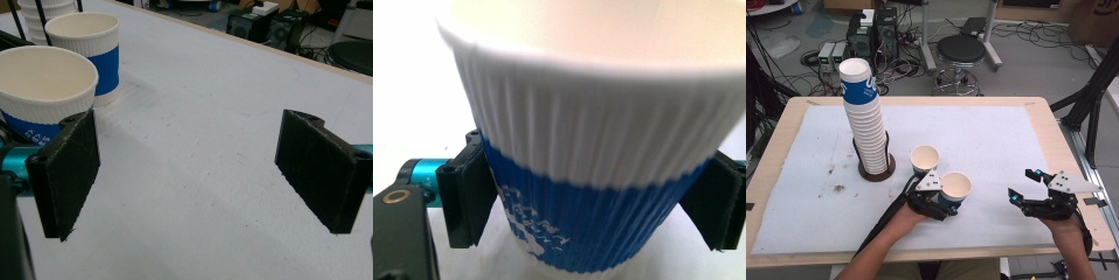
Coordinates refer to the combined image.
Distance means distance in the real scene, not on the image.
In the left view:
- How far does pixel (294,165) sit from pixel (195,106)? Tell me briefly.
- About 22.7cm, straight-line.
- So how far away from us is pixel (294,165) in this picture? Answer in a sentence.
- It's about 10.2cm away.
- Please tell me the depth of pixel (182,159) as seen from the camera. Answer in a sentence.
- The depth is 25.3cm.
- Tell which is farther away: pixel (108,246) or pixel (360,180). Tell me briefly.
- pixel (108,246)
- checking depth order, pixel (353,99) or pixel (69,129) nearer the camera? Answer in a sentence.
- Pixel (69,129) is in front.
